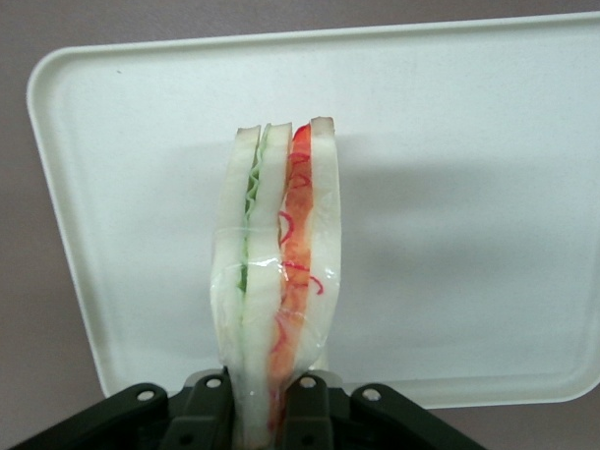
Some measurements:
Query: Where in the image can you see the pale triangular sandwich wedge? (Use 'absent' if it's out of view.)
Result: 278,285
